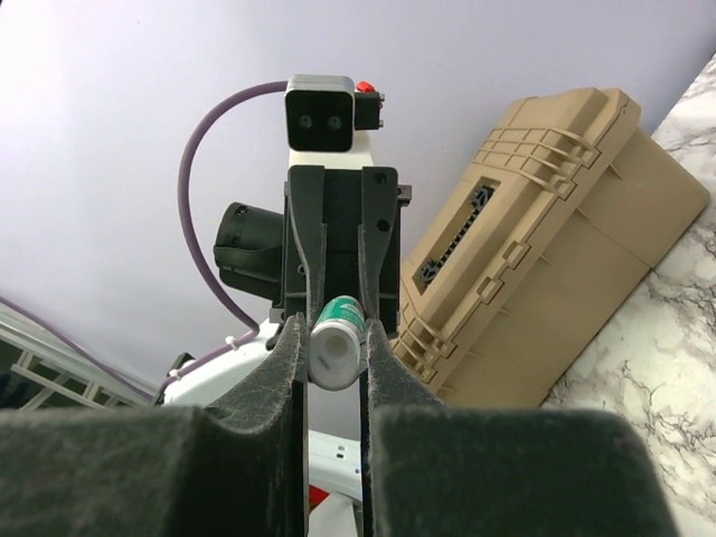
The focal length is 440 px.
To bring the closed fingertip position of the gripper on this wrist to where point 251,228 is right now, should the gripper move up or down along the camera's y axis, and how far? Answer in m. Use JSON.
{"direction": "up", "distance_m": 0.053}

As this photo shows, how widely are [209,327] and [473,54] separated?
63.5 centimetres

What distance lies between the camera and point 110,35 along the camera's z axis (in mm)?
643

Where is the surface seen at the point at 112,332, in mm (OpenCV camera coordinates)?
(-445, 109, 777)

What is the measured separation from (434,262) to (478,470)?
582 millimetres

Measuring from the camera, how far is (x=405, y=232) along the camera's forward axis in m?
0.755

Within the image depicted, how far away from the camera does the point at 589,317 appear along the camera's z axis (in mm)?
544

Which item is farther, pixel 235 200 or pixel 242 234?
pixel 235 200

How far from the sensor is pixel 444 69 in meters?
0.683

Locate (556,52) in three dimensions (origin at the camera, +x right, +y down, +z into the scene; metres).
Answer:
(0.307, -0.346, 0.683)

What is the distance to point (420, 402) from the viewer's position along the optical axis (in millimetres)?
80

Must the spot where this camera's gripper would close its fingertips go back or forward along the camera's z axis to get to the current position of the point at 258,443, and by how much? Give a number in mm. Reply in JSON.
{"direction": "back", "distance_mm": 96}

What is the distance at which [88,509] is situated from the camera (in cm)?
2.9

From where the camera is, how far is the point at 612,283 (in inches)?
20.88

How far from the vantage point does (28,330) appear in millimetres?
742

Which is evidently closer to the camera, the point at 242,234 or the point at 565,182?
the point at 242,234

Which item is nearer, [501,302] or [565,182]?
[565,182]

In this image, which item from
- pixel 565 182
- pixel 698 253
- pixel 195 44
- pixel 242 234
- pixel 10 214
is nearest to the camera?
pixel 242 234

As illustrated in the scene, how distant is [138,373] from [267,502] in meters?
0.857

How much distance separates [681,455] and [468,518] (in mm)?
490

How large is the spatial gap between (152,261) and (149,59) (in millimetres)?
317

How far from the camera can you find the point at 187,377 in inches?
18.48

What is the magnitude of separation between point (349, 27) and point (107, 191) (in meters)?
0.464

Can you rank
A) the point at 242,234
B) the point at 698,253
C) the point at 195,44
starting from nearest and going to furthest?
the point at 242,234
the point at 698,253
the point at 195,44

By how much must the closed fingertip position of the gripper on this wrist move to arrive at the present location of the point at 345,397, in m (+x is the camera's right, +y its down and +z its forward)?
(-0.026, 0.224, 0.698)

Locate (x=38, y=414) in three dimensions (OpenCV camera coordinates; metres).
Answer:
(-0.025, 0.011, 0.034)

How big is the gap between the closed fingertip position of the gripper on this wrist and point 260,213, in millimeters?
223
